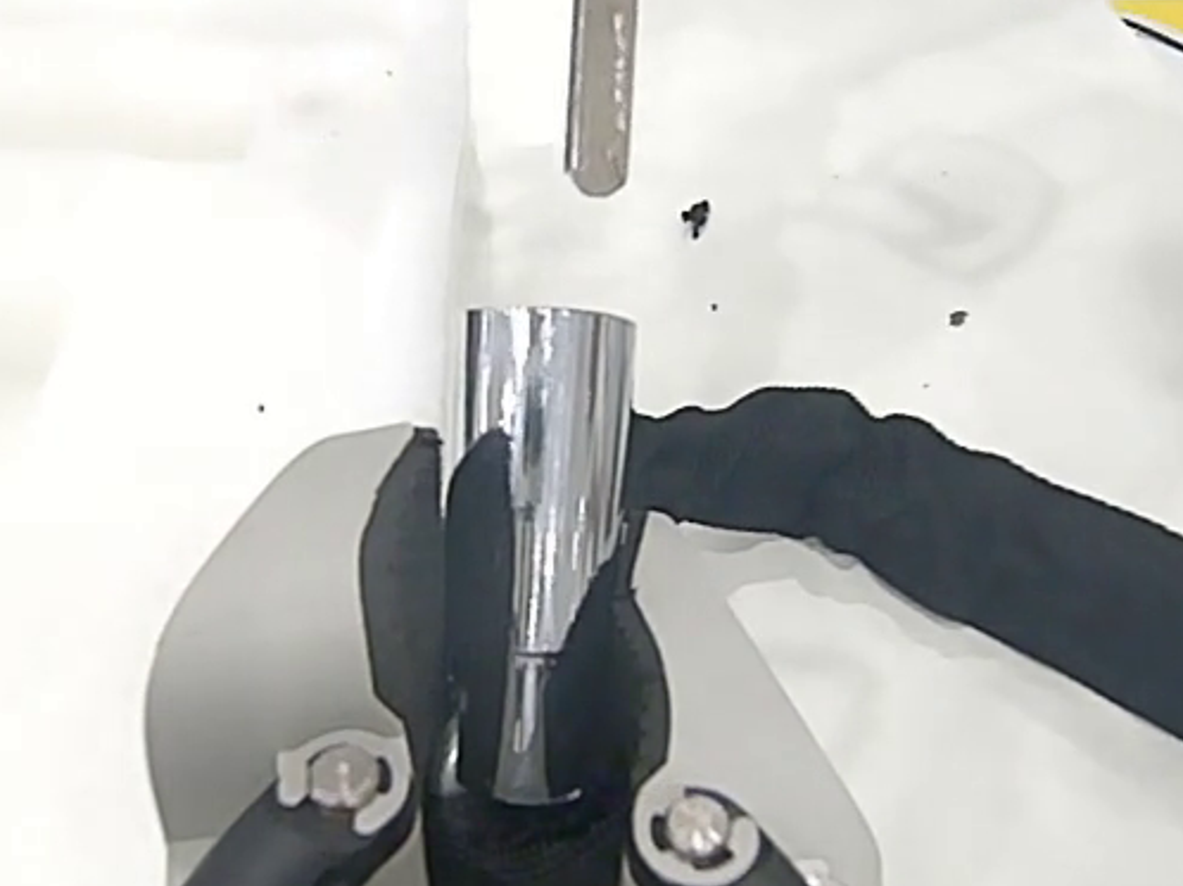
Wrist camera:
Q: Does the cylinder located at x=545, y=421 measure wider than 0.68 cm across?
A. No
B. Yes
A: B.
